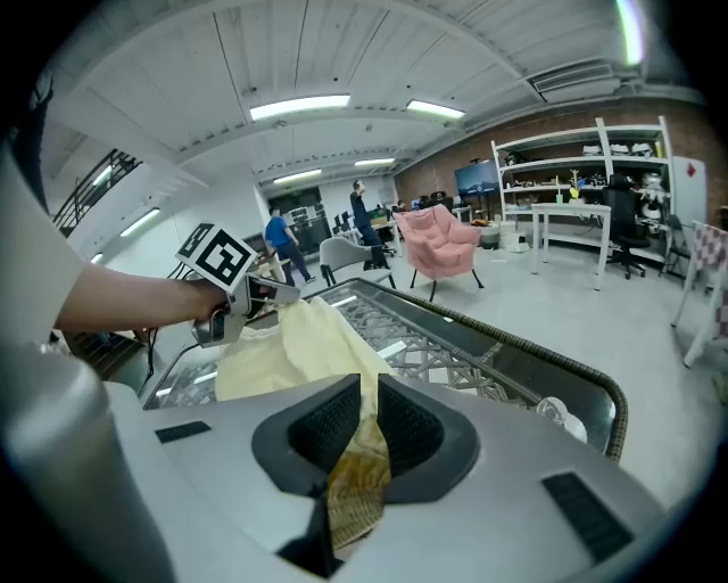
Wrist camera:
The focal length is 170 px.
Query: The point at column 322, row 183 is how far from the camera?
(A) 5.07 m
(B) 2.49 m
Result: (A)
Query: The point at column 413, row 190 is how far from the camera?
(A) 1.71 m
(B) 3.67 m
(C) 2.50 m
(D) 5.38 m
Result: (D)
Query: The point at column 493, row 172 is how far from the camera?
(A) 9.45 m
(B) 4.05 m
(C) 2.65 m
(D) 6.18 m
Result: (C)
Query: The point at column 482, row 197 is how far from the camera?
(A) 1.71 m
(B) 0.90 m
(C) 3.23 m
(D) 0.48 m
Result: (C)
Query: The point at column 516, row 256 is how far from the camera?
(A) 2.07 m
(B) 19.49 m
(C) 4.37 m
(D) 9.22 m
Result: (A)
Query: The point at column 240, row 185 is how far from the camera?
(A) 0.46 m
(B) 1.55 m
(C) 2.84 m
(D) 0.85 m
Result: (C)
